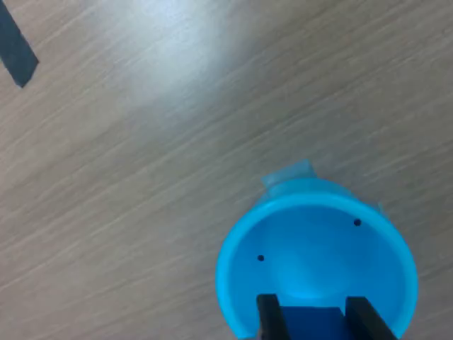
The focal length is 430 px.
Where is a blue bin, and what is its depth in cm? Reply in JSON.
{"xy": [312, 246], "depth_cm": 28.6}
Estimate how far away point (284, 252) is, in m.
0.29
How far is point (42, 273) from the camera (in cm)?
33.0
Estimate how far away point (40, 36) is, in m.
0.29
